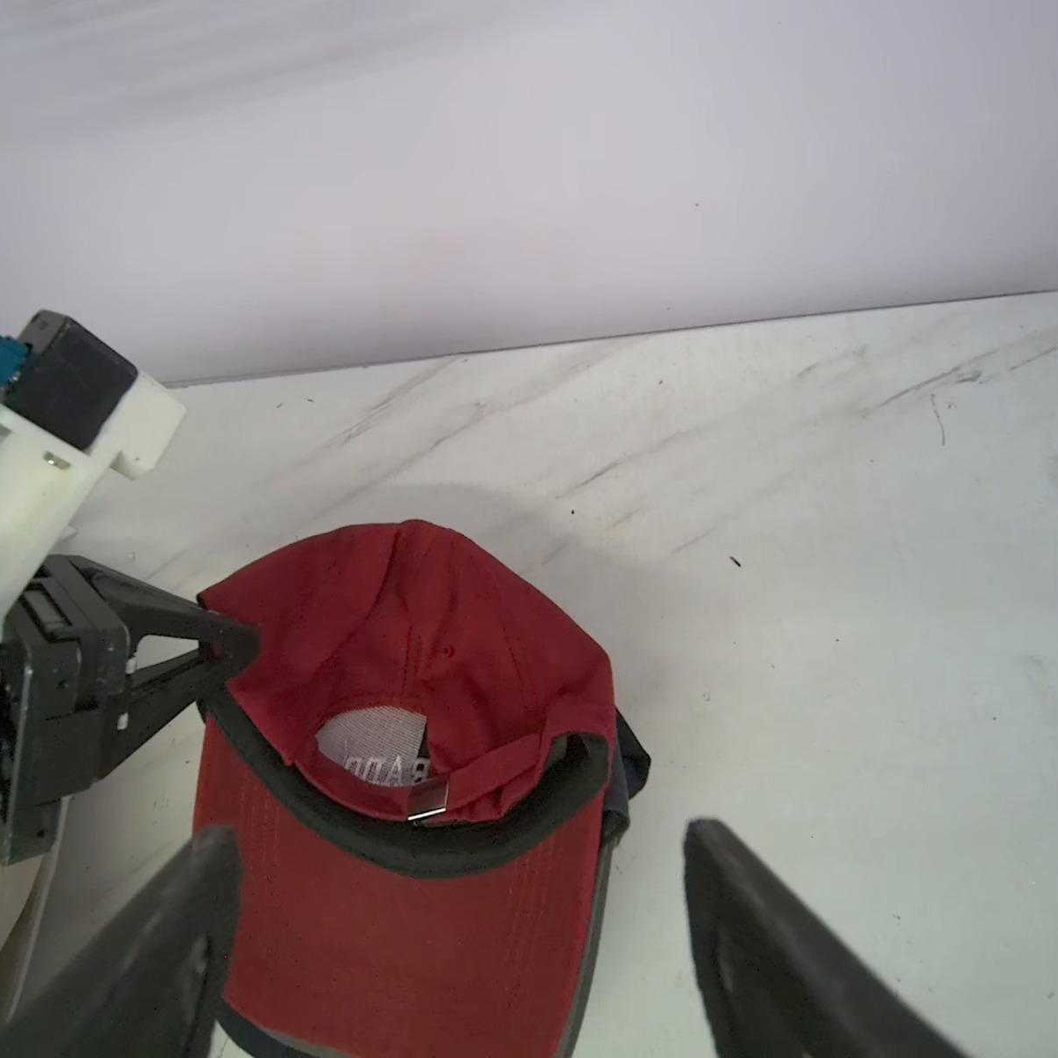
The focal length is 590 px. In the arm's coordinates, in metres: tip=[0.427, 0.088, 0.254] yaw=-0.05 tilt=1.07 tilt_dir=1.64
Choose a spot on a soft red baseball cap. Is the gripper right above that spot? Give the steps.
Soft red baseball cap: at (424, 643)
Going straight down, the gripper lands at: (547, 907)
Gap right in the picture ≈ -0.060 m
Gap up in the picture ≈ 0.117 m
Picture right, in the arm's axes = (cos(yaw), sin(yaw)) = (cos(-0.05), sin(-0.05)) = (0.999, -0.050)
Picture up, in the arm's axes = (-sin(yaw), cos(yaw)) = (0.050, 0.999)
Move = gap right × picture right + gap up × picture up = -0.060 × (0.999, -0.050) + 0.117 × (0.050, 0.999) = (-0.054, 0.120) m
Target = tip + move = (0.427, 0.088) + (-0.054, 0.120) = (0.373, 0.208) m
Distance to move = √((-0.054)² + 0.120²) = 0.132 m
Lined up (within 0.02 m)? 0.132 ≥ 0.02, so no
